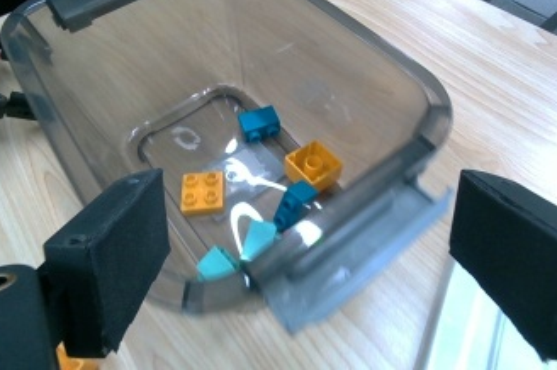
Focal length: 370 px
1. Working up from the photo's lower edge, would the grey end handle be met later than the orange brick at (313, 165)?
no
2. With image rows numbered from the top starting at zero, is the row number of the orange brick at (313, 165) larger than that of the grey end handle?
no
3. Which wording, farther from or closer to, turns 'the grey end handle is ___ the lens than the orange brick at (313, 165)' into an incorrect statement?
farther from
4. If you moved straight from the lens to each object at the same pace, which trip, to the grey end handle or the orange brick at (313, 165), would be quicker?
the grey end handle
